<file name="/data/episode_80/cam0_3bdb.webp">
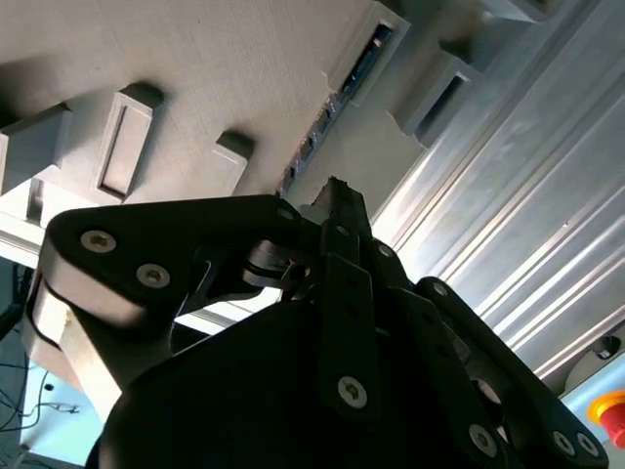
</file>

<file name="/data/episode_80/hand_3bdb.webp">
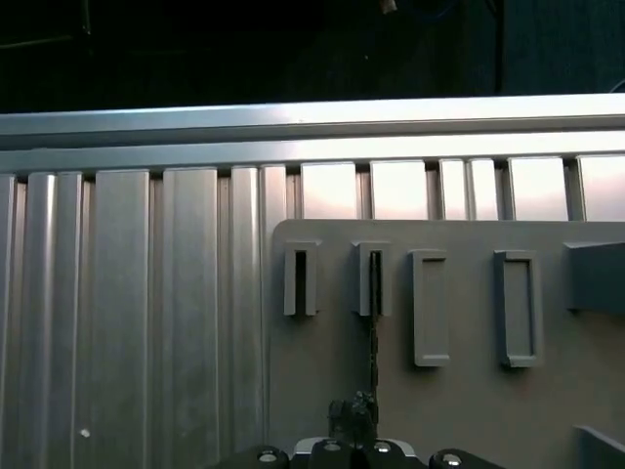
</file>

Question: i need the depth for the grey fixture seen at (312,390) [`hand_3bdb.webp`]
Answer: 20 centimeters.

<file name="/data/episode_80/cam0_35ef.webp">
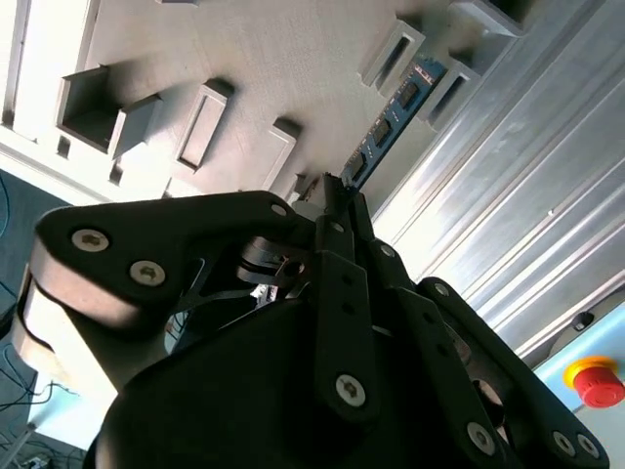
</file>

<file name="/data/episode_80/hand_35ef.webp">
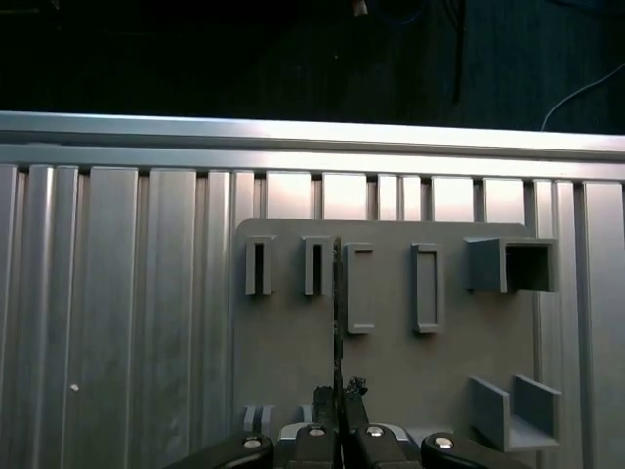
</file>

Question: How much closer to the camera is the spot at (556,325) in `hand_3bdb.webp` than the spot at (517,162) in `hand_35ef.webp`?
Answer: 8 centimeters.

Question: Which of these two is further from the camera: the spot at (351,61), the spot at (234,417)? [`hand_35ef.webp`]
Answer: The spot at (351,61).

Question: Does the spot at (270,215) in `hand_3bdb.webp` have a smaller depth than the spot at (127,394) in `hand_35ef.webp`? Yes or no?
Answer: Yes.

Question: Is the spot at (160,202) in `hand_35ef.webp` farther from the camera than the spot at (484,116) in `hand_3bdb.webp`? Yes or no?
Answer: Yes.

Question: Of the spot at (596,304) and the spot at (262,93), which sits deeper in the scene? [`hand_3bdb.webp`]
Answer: The spot at (262,93).

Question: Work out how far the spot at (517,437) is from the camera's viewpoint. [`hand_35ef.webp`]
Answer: 24 centimeters.

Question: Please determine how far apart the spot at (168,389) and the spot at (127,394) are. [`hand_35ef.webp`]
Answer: 3 centimeters.

